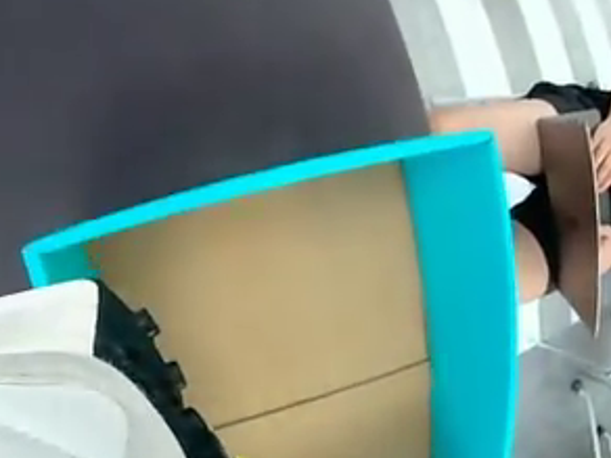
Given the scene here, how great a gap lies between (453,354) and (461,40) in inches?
50.41

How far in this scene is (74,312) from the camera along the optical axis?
100 millimetres

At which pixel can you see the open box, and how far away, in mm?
(459,331), 371 mm

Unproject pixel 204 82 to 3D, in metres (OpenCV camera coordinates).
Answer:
(-0.079, -0.126, 0.353)

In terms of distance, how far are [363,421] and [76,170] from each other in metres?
0.363

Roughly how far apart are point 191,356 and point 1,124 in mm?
267

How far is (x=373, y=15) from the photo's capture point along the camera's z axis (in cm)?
39.6

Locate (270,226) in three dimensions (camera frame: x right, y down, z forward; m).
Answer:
(-0.029, -0.002, 0.375)

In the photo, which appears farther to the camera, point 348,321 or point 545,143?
point 545,143

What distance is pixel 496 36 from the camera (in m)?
1.387

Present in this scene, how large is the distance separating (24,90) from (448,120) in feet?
2.011

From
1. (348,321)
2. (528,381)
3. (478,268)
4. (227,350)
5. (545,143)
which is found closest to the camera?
(478,268)

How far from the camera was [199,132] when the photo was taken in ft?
1.166

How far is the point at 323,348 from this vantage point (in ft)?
1.310

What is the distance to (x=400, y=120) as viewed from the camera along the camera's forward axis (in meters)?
0.409

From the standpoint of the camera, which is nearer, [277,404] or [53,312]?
[53,312]

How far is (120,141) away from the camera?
1.102ft

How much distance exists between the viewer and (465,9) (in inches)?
52.85
